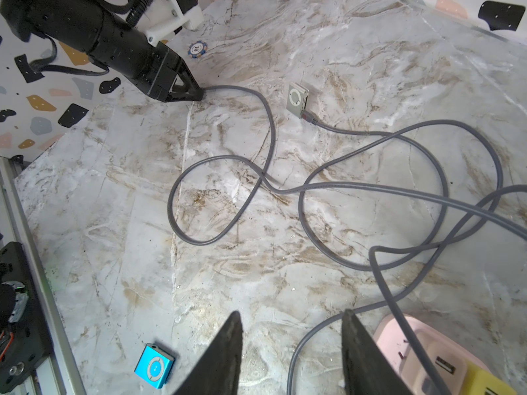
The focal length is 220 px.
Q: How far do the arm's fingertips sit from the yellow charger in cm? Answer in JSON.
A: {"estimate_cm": 15}
